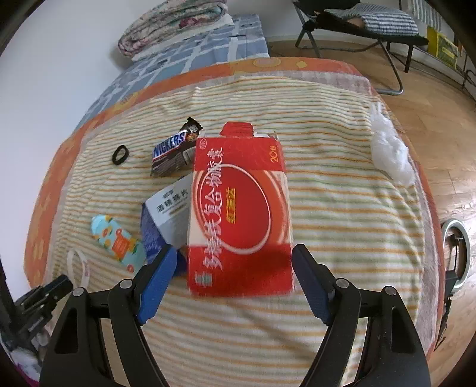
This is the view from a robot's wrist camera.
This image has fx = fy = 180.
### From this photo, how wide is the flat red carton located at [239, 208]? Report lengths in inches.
approx. 2.9 in

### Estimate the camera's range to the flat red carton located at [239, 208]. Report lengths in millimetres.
approx. 132 mm

